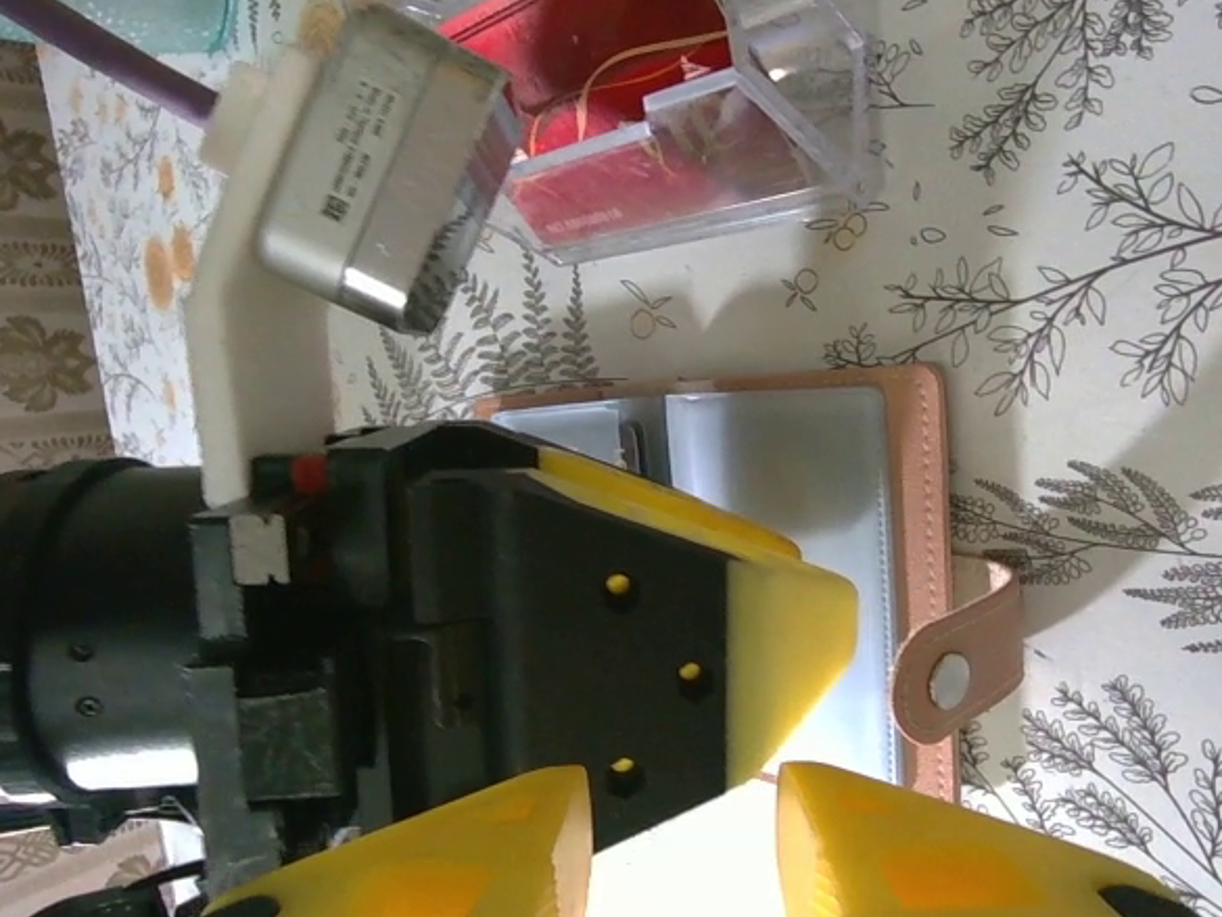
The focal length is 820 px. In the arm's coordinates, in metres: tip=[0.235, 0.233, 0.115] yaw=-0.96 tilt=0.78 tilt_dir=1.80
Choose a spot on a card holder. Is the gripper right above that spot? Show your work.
Card holder: pixel (949, 667)
Where the gripper would land: (924, 657)
Offset right in the picture ≈ 0.002 m
Offset up in the picture ≈ -0.002 m
Picture right, in the arm's axes = (cos(yaw), sin(yaw)) = (cos(-0.96), sin(-0.96)) = (0.574, -0.819)
Picture up, in the arm's axes = (-sin(yaw), cos(yaw)) = (0.819, 0.574)
Move = offset right × picture right + offset up × picture up = 0.002 × (0.574, -0.819) + (-0.002) × (0.819, 0.574) = (0.000, -0.003) m
Target = tip + move = (0.235, 0.233) + (0.000, -0.003) = (0.235, 0.230) m
Length of the move = √(0.000² + (-0.003)²) = 0.003 m
Lined up (within 0.02 m)? 0.003 < 0.02, so yes
